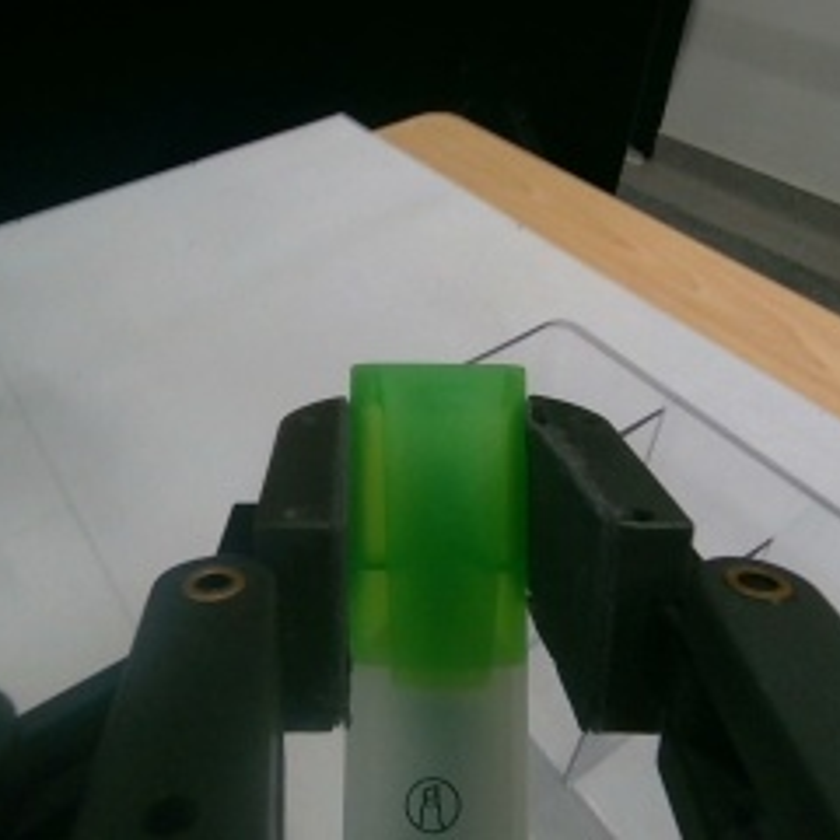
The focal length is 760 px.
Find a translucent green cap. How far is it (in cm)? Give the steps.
Pixel: (435, 411)
Endpoints: (437, 365), (437, 680)
Size in pixels = 680 - 365 = 315 px
Real size ≈ 3.4 cm
Depth = focal length × real size / size in pixels = 760 × 3.4 / 315 = 8.2 cm
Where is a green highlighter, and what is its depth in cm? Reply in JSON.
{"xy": [435, 736], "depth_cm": 7.4}
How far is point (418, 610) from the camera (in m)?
0.077
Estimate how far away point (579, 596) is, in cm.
7.3
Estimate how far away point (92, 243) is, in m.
0.461
